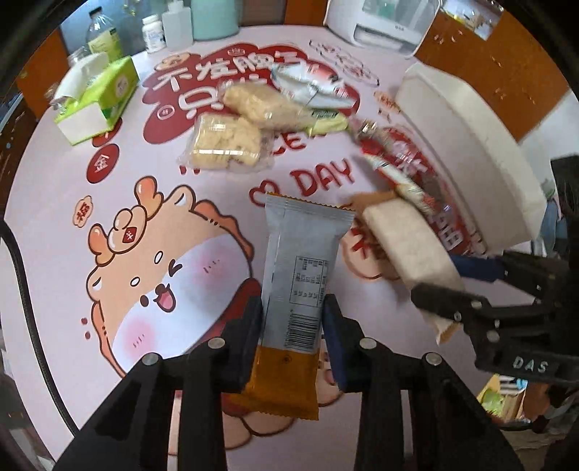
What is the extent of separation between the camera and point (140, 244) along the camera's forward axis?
0.566ft

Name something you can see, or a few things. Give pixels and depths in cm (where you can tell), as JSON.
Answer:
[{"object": "white appliance", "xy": [391, 21]}, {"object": "white foil bag", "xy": [308, 83], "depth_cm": 19.1}, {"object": "green tissue box", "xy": [97, 97]}, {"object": "grey-and-orange snack bar", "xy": [300, 261], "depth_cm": 11.3}]

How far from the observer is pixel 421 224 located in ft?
0.511

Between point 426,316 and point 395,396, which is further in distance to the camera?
point 426,316

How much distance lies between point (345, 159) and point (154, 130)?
23.5cm

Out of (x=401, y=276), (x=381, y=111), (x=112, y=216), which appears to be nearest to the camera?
(x=401, y=276)

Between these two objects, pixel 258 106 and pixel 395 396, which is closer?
pixel 395 396

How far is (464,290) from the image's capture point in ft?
0.432

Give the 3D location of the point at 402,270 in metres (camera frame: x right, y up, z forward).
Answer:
(0.080, -0.017, 0.141)

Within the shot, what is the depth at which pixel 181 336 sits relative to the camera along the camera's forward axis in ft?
0.510

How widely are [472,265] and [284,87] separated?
0.829ft

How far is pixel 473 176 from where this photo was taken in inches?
8.37

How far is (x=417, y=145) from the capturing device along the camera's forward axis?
0.267 meters

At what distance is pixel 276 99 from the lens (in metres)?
0.190

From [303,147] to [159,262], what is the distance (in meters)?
0.187

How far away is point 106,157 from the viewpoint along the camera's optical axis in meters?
0.194

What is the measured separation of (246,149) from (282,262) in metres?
0.130

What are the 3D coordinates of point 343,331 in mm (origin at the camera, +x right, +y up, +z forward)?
(23, -36, 86)
